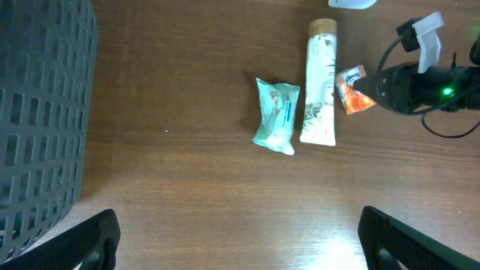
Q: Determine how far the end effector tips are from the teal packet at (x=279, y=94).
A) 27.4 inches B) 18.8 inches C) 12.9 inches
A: C
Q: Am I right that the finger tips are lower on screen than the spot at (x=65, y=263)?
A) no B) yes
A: A
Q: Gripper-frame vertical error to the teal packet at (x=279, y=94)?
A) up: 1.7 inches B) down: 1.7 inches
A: B
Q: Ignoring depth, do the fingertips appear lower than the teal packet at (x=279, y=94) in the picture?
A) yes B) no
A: A
